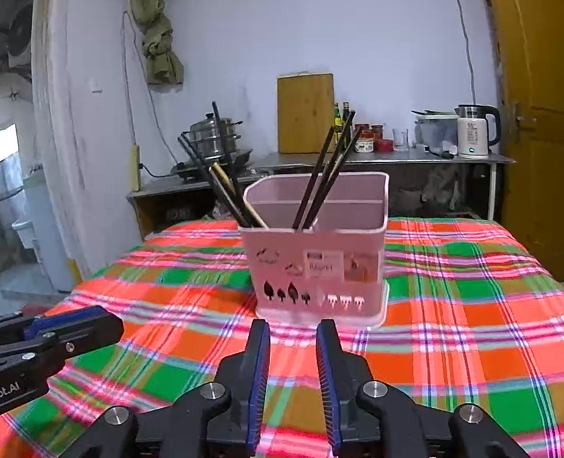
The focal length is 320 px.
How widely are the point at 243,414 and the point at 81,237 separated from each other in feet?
4.900

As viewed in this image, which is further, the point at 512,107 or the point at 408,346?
the point at 512,107

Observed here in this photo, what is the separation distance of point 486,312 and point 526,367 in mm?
93

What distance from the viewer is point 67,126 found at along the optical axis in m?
1.097

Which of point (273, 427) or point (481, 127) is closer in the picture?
point (273, 427)

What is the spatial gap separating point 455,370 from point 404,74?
1675 millimetres

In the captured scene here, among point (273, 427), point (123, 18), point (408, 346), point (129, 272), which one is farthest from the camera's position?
point (123, 18)

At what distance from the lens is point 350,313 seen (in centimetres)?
31.1

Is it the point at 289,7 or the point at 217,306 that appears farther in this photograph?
the point at 289,7

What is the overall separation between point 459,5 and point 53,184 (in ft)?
7.678

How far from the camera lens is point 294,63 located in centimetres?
158.9

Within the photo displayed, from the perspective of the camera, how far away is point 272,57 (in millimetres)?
1597

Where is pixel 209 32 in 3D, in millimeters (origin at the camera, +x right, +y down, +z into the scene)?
(-436, -1187, 1591)

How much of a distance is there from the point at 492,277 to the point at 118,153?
1572 millimetres

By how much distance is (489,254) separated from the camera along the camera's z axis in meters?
0.390

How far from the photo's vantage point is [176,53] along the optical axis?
1664 millimetres

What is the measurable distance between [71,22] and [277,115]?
1.231 metres

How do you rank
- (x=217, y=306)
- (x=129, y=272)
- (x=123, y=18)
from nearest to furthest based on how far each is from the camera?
(x=217, y=306), (x=129, y=272), (x=123, y=18)

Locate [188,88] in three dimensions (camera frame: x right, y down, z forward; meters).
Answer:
(-0.569, -0.865, 1.736)

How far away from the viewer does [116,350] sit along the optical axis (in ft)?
0.994

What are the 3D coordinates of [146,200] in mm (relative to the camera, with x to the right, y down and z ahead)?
(-719, -161, 1563)

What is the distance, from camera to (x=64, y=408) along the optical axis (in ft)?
0.714

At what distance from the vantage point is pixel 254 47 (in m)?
1.592
